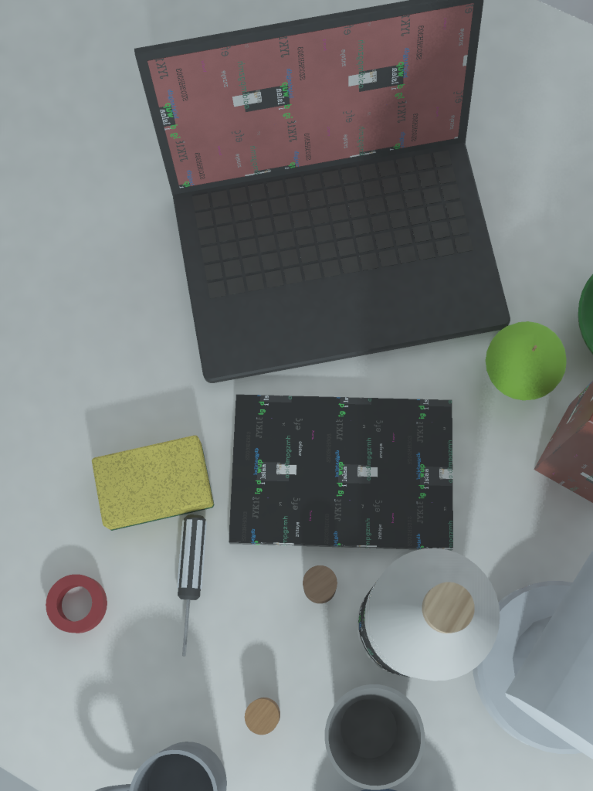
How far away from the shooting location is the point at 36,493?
936 mm

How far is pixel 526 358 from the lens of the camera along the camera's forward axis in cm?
89.1

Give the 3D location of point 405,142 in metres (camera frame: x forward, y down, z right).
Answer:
(0.992, -0.252, 0.109)

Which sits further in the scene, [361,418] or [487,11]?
[487,11]

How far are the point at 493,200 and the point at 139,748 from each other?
62.3 centimetres

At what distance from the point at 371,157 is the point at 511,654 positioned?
0.498 m

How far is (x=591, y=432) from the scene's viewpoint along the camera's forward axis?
2.493 feet

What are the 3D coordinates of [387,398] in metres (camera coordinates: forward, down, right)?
(0.939, 0.003, 0.086)

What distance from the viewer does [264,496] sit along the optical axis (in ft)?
3.011

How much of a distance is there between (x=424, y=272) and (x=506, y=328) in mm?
106

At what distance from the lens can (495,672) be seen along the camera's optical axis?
0.852 m

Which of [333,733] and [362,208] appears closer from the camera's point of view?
[333,733]

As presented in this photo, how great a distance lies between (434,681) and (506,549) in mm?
136

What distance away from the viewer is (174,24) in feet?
3.492

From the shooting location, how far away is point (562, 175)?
1.009 meters

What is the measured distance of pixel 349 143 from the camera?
0.978 m

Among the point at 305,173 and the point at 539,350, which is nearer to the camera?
the point at 539,350

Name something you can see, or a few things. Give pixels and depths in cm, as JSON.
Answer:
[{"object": "cup", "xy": [374, 737], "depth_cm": 87.0}]
